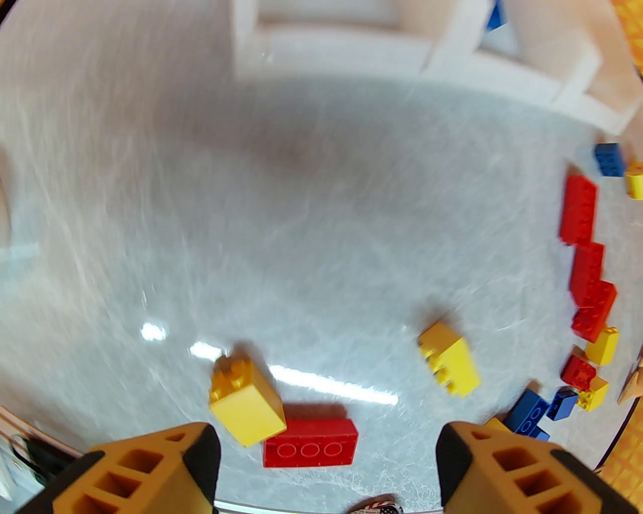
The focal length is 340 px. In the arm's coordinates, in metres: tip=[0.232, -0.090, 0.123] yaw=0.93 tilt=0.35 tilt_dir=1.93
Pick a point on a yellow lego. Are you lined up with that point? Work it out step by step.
Yellow lego: at (244, 402)
Where the gripper would land: (265, 310)
Offset right in the picture ≈ -0.017 m
Offset up in the picture ≈ -0.045 m
Picture right, in the arm's axes = (cos(yaw), sin(yaw)) = (cos(0.93), sin(0.93)) = (0.598, 0.802)
Picture up, in the arm's axes = (-sin(yaw), cos(yaw)) = (-0.802, 0.598)
Move = offset right * picture right + offset up * picture up = -0.017 * (0.598, 0.802) + (-0.045) * (-0.802, 0.598) = (0.026, -0.041) m
Target = tip + move = (0.232, -0.090) + (0.026, -0.041) = (0.258, -0.131) m
Distance to move = sqrt(0.026^2 + (-0.041)^2) = 0.049 m
Lined up (within 0.02 m)? 0.049 >= 0.02, so no
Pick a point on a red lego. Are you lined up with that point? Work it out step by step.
Red lego: at (311, 443)
Where the gripper would land: (265, 310)
Offset right in the picture ≈ 0.023 m
Offset up in the picture ≈ -0.088 m
Picture right, in the arm's axes = (cos(yaw), sin(yaw)) = (cos(0.93), sin(0.93)) = (0.598, 0.802)
Picture up, in the arm's axes = (-sin(yaw), cos(yaw)) = (-0.802, 0.598)
Move = offset right * picture right + offset up * picture up = 0.023 * (0.598, 0.802) + (-0.088) * (-0.802, 0.598) = (0.084, -0.034) m
Target = tip + move = (0.232, -0.090) + (0.084, -0.034) = (0.316, -0.124) m
Distance to move = sqrt(0.084^2 + (-0.034)^2) = 0.091 m
Lined up (within 0.02 m)? 0.091 >= 0.02, so no
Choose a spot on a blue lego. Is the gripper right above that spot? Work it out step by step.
Blue lego: at (563, 402)
Where the gripper would land: (265, 310)
Offset right in the picture ≈ 0.311 m
Offset up in the picture ≈ -0.134 m
Picture right, in the arm's axes = (cos(yaw), sin(yaw)) = (cos(0.93), sin(0.93)) = (0.598, 0.802)
Picture up, in the arm's axes = (-sin(yaw), cos(yaw)) = (-0.802, 0.598)
Move = offset right * picture right + offset up * picture up = 0.311 * (0.598, 0.802) + (-0.134) * (-0.802, 0.598) = (0.293, 0.169) m
Target = tip + move = (0.232, -0.090) + (0.293, 0.169) = (0.525, 0.079) m
Distance to move = sqrt(0.293^2 + 0.169^2) = 0.338 m
Lined up (within 0.02 m)? 0.338 >= 0.02, so no
